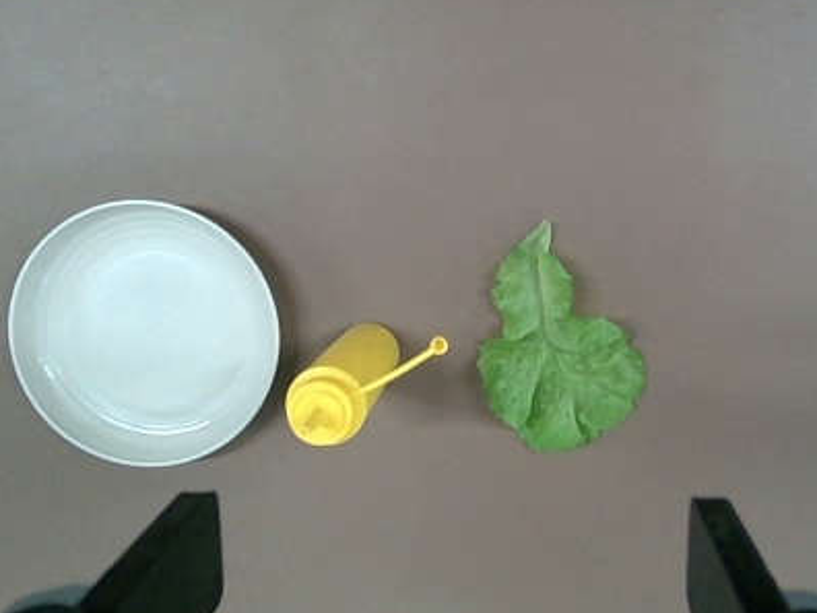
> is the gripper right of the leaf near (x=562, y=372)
No.
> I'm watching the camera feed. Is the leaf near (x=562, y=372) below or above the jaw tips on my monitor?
Above.
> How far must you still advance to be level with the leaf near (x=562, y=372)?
422 millimeters.
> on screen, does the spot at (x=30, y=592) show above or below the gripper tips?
Below.
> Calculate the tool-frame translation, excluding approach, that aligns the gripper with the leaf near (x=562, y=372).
50 millimeters to the right / 99 millimeters down.
